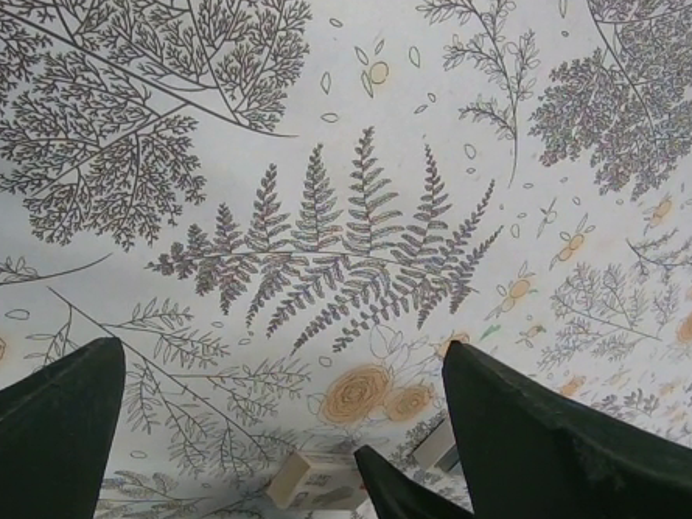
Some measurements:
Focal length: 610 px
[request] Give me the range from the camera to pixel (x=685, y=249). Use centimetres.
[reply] 37.8 cm from the camera.
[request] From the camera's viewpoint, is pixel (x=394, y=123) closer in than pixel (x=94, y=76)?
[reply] Nope
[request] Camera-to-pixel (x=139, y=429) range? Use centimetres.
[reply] 24.1 cm.
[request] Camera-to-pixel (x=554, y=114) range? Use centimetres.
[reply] About 25.8 cm from the camera.
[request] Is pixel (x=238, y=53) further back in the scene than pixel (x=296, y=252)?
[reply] Nope
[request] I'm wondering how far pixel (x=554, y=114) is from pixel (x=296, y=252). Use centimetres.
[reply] Around 12.1 cm.
